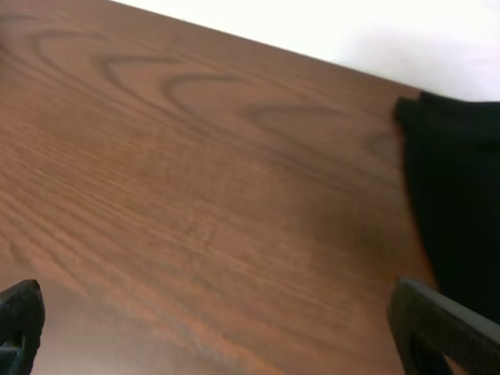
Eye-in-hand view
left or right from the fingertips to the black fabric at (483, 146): right
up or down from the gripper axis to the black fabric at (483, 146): down
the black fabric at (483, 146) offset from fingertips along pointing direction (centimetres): 26.7
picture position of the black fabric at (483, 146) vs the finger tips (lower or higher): higher
